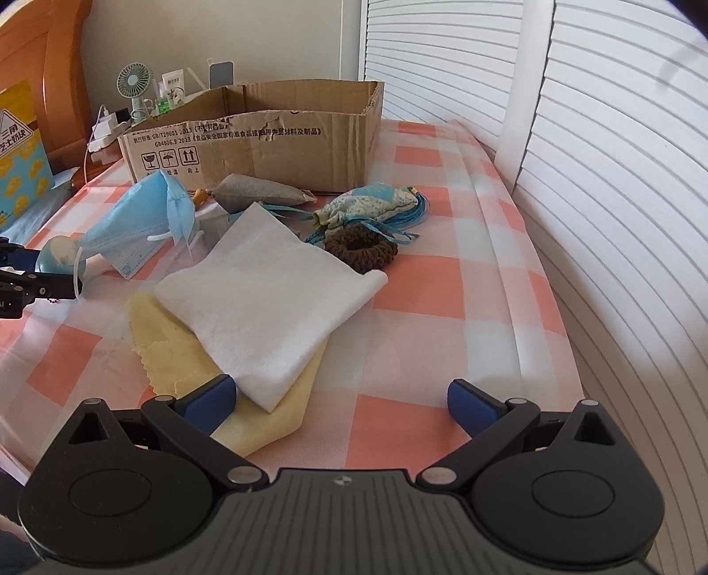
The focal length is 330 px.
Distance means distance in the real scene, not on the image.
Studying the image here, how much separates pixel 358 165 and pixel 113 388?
23.7 centimetres

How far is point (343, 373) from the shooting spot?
0.521ft

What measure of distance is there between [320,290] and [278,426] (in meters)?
0.080

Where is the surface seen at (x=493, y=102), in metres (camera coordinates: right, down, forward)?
(0.219, -0.298, 0.390)

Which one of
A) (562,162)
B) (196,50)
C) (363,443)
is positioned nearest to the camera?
(363,443)

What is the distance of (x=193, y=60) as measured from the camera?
0.714 m

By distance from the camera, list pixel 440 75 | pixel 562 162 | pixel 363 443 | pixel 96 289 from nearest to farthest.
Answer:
pixel 363 443 → pixel 96 289 → pixel 562 162 → pixel 440 75

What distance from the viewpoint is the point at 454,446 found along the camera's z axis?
131mm

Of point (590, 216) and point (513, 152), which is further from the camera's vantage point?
point (513, 152)

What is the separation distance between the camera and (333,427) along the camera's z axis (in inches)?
5.47

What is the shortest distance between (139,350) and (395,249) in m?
0.170

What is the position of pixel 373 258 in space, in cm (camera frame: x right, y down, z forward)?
(1.7, -2.8, 20.5)

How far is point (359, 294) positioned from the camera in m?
0.172

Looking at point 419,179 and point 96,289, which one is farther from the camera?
point 419,179

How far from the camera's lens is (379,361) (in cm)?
16.4

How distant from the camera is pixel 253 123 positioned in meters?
0.232

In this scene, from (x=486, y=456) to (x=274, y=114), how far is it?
0.852 feet

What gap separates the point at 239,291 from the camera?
0.179 metres

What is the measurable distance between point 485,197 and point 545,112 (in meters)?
0.141

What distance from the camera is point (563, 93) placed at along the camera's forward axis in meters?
0.236

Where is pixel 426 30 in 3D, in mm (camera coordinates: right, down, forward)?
(160, -541, 475)

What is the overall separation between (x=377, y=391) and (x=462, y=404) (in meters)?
0.042

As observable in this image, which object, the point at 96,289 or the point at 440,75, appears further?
the point at 440,75
